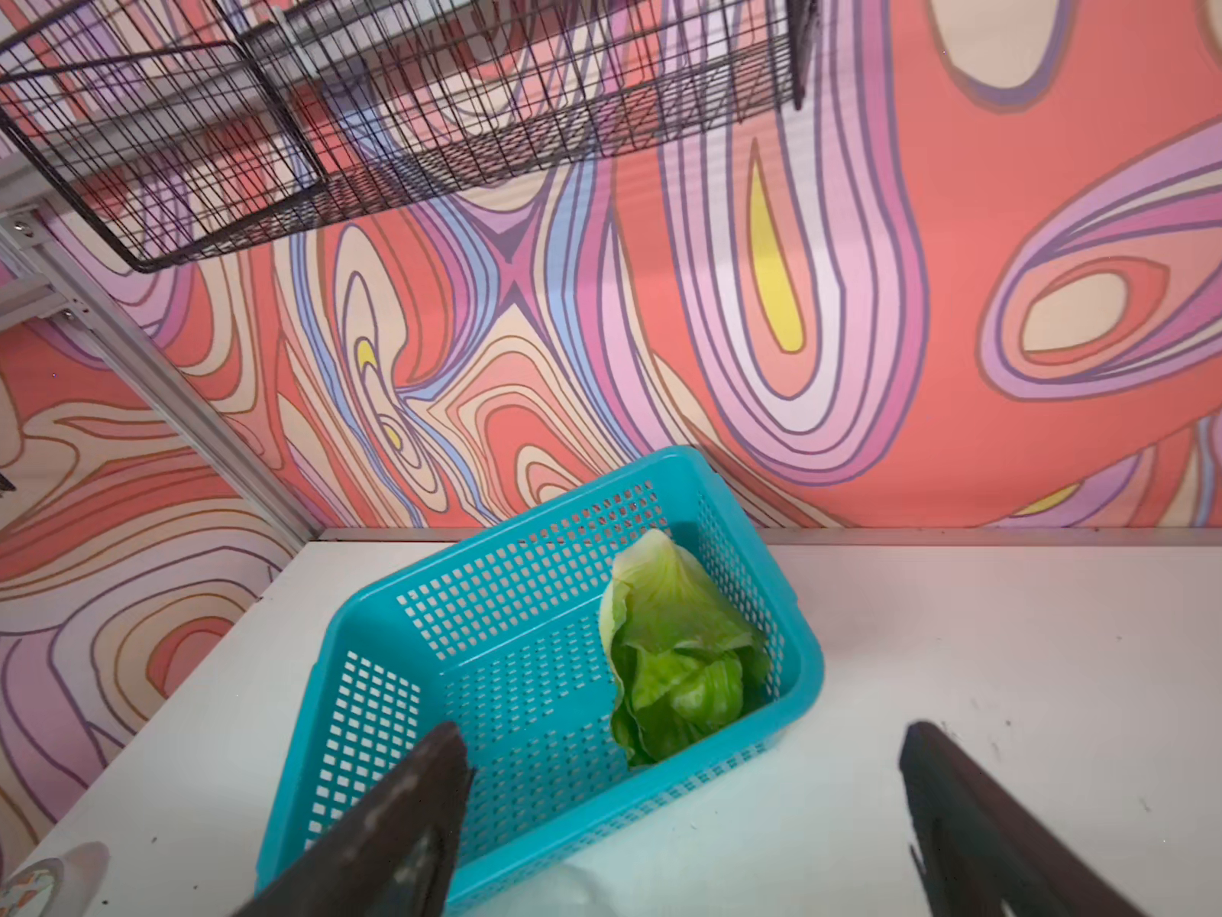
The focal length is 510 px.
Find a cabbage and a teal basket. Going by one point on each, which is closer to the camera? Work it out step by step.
Cabbage: pixel (683, 647), depth ≈ 32.8 cm
Teal basket: pixel (470, 641), depth ≈ 49.8 cm
Depths: 32.8 < 49.8
Closer: cabbage
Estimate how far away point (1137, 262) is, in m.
0.335
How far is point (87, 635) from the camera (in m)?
0.566
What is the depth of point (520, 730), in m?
0.440
